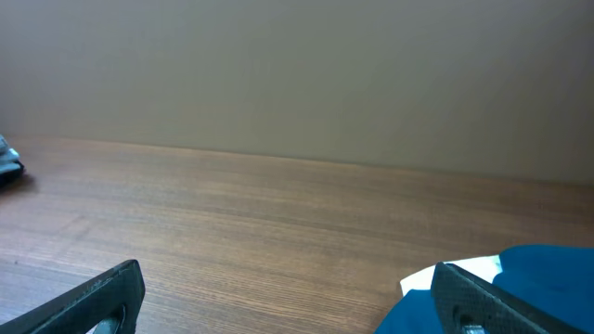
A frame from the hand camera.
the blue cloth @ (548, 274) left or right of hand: right
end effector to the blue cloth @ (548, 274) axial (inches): 6.8
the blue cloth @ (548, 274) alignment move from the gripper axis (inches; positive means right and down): [10.6, 6.5]
